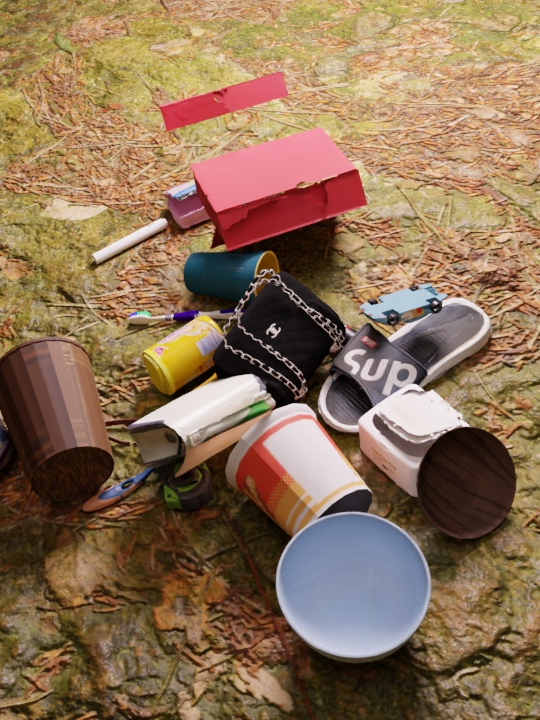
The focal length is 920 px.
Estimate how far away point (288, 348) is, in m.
1.082
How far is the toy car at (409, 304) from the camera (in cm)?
115.0
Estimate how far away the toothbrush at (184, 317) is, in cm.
129.7
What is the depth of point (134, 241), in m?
1.437
